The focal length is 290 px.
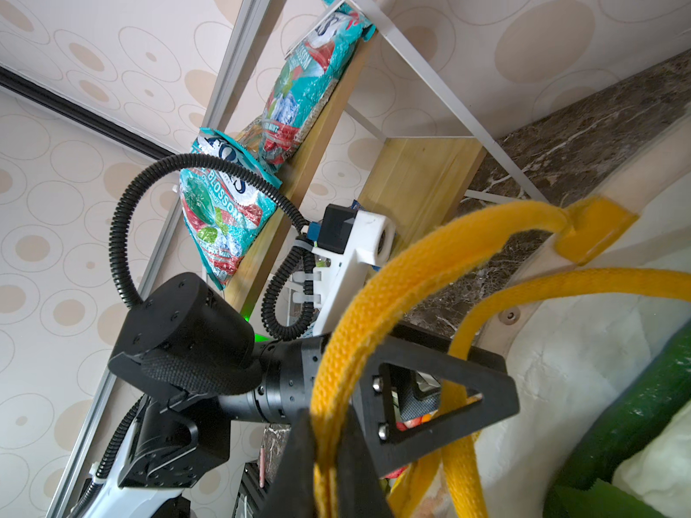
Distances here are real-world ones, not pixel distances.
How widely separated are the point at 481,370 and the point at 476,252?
0.071 m

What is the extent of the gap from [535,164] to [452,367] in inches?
16.74

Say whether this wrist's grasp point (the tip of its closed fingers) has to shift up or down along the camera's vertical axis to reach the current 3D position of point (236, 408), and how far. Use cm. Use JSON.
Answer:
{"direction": "down", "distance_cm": 5.0}

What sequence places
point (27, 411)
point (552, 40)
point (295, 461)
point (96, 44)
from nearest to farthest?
point (295, 461), point (552, 40), point (96, 44), point (27, 411)

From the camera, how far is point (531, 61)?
0.412 meters

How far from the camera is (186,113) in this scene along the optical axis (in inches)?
24.85

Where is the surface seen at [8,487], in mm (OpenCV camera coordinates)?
(-705, 447, 560)

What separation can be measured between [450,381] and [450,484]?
0.049 m

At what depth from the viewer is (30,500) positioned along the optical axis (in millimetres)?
577

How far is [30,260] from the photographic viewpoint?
0.618 m

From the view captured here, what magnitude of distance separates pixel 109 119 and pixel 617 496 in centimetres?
105.2

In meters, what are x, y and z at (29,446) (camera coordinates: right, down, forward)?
(-0.686, 0.382, 0.584)

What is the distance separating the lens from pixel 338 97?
24.2 centimetres

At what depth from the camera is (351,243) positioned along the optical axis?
0.614ft

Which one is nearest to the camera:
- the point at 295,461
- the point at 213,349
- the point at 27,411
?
the point at 295,461

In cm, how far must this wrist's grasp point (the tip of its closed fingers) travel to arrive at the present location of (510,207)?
9.8

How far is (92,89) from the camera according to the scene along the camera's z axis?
611 millimetres

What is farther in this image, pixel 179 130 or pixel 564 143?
pixel 179 130

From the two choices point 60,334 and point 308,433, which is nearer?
point 308,433

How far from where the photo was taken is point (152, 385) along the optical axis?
0.540 feet

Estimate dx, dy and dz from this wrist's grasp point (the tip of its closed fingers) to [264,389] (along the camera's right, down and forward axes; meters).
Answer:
(-0.046, 0.031, 0.095)

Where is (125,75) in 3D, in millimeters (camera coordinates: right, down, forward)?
(-449, -351, 558)

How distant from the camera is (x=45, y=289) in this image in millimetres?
627

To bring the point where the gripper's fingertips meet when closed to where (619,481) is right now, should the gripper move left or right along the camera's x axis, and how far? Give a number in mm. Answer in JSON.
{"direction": "right", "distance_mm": 198}

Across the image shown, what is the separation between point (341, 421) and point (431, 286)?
44 millimetres

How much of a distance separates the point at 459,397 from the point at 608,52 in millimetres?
476

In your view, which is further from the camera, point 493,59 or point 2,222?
point 2,222
